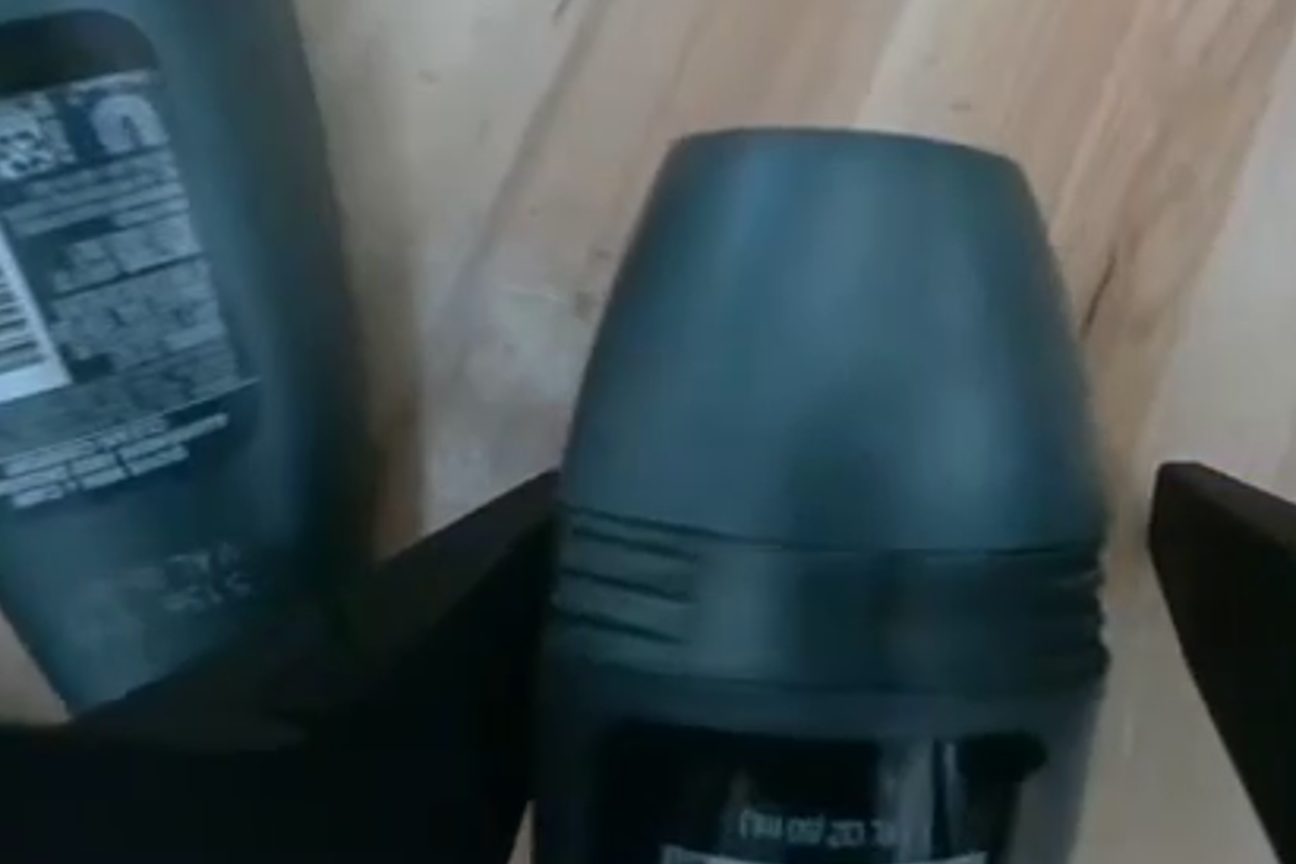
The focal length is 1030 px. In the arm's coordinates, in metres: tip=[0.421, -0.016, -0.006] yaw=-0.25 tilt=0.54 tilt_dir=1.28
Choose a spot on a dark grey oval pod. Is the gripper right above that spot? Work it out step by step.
Dark grey oval pod: at (830, 436)
Spot straight below the gripper: (884, 497)
Gap right in the picture ≈ -0.007 m
Gap up in the picture ≈ 0.004 m
Picture right, in the arm's axes = (cos(yaw), sin(yaw)) = (cos(-0.25), sin(-0.25)) = (0.969, -0.247)
Picture up, in the arm's axes = (-sin(yaw), cos(yaw)) = (0.247, 0.969)
Move = gap right × picture right + gap up × picture up = -0.007 × (0.969, -0.247) + 0.004 × (0.247, 0.969) = (-0.006, 0.006) m
Target = tip + move = (0.421, -0.016) + (-0.006, 0.006) = (0.415, -0.010) m
Length of the move = √((-0.006)² + 0.006²) = 0.008 m
Lined up (within 0.02 m)? 0.008 < 0.02, so yes
